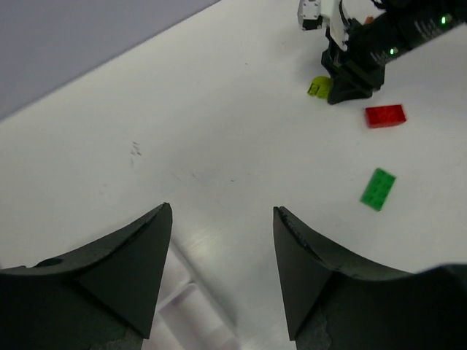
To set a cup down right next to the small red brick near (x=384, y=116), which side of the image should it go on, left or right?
right
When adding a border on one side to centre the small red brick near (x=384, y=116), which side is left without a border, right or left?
left
